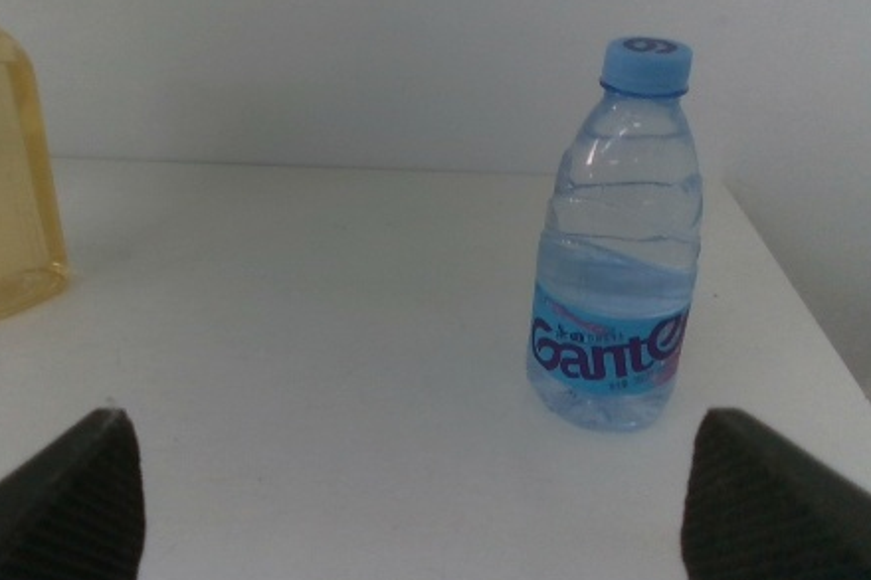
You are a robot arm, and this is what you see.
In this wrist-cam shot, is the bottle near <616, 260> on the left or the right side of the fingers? right
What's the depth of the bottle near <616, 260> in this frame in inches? 13.9 inches
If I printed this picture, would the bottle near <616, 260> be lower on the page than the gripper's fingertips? no
